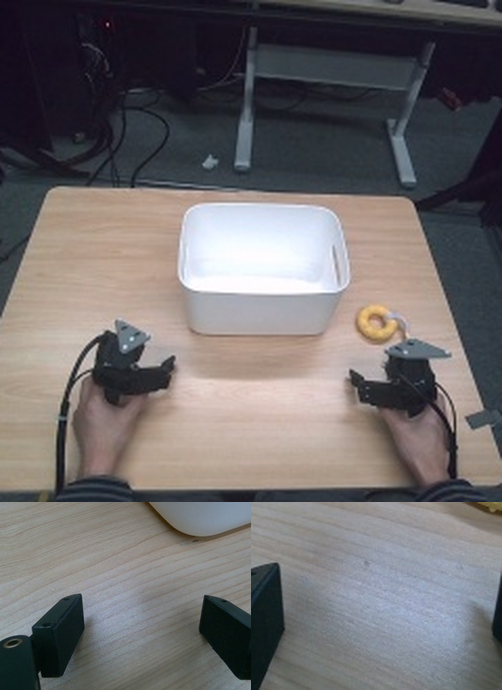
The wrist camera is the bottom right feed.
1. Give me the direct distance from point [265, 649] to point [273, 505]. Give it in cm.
~6.8 cm
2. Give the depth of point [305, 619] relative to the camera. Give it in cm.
~10.7 cm
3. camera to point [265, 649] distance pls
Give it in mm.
~79 mm
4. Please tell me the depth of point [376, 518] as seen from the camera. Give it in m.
~0.123 m
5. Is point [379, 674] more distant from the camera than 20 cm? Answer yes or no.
No
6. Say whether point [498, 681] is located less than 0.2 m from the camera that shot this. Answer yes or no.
Yes
